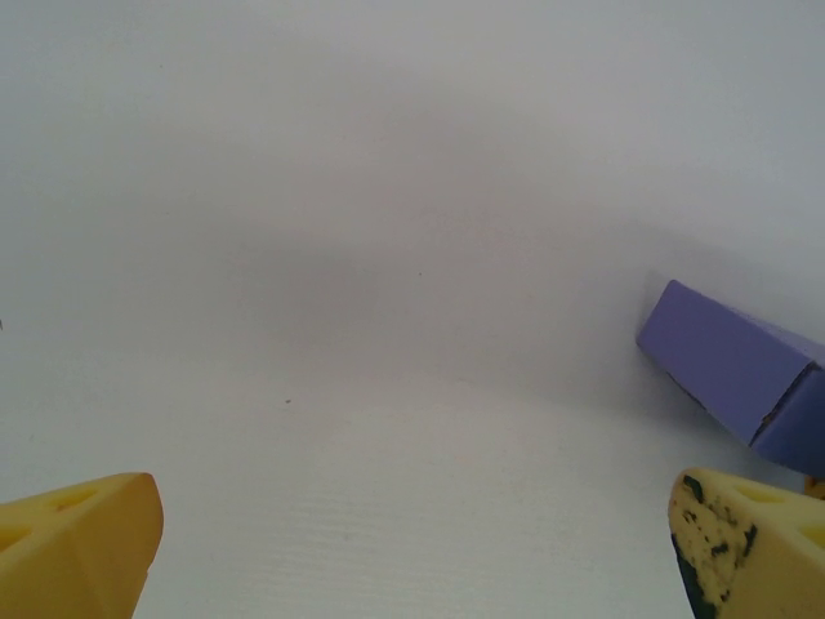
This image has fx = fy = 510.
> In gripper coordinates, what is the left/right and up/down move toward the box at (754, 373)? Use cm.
13.6 centimeters right, 4.0 centimeters down
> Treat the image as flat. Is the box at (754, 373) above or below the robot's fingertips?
above
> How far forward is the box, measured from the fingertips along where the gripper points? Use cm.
10.3 centimeters
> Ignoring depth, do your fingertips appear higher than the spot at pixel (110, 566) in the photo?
yes
